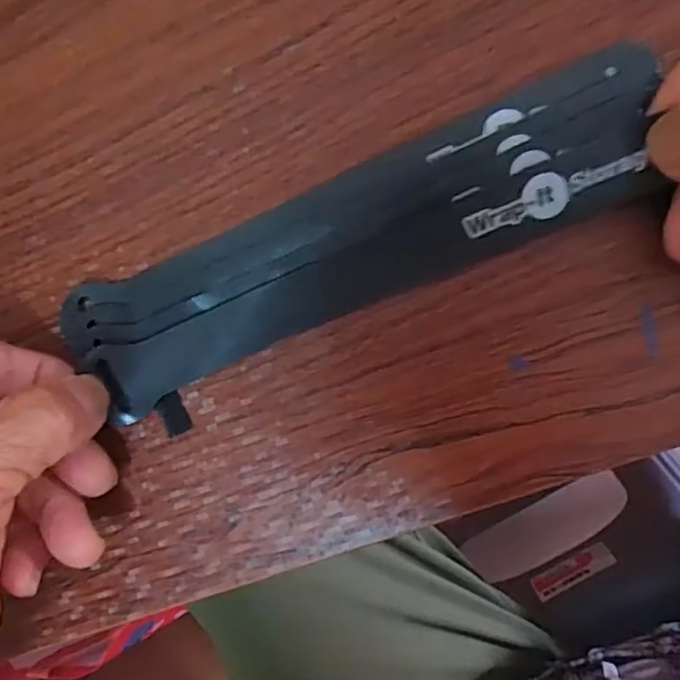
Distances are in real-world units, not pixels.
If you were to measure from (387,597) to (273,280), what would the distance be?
19.1 cm

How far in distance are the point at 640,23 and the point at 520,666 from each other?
0.301m

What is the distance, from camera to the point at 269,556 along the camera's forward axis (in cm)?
21.6

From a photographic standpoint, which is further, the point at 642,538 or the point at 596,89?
the point at 642,538

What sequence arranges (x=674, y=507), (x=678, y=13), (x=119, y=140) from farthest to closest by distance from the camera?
1. (x=674, y=507)
2. (x=119, y=140)
3. (x=678, y=13)

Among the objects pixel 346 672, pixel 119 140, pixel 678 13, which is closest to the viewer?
pixel 678 13

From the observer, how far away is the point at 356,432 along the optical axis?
0.209 m

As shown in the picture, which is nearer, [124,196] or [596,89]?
[596,89]

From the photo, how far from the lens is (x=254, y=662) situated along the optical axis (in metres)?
0.317

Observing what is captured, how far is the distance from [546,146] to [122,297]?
0.468ft

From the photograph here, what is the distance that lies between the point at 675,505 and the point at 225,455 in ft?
1.289

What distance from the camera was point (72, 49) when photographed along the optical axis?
211mm

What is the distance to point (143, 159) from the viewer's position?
0.707 feet

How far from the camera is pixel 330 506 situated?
0.696ft

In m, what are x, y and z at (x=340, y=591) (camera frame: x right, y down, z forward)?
(0.000, 0.123, 0.311)

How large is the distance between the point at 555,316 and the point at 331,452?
0.271 feet

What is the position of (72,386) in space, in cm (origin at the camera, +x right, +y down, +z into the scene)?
(-8.6, 1.5, 20.6)

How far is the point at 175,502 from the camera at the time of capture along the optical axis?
0.221 m

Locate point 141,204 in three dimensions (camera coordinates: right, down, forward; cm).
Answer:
(-6.6, -4.5, 21.8)

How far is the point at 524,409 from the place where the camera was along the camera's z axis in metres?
0.198

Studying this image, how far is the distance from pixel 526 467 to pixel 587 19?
0.135 meters

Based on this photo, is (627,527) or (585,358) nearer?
(585,358)

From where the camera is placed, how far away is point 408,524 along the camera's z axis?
0.210 metres
